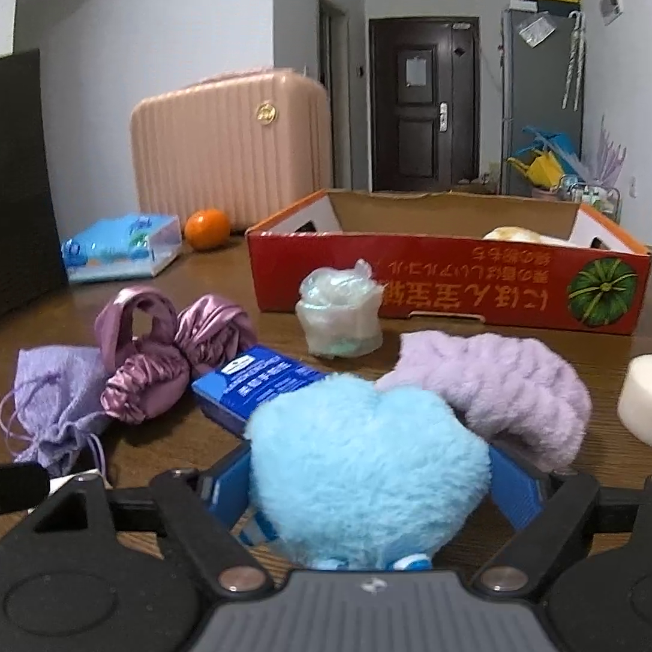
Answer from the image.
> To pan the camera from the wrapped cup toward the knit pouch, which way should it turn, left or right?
Left.
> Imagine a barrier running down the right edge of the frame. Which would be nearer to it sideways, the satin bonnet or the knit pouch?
The satin bonnet.
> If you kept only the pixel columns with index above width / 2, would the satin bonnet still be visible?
No.
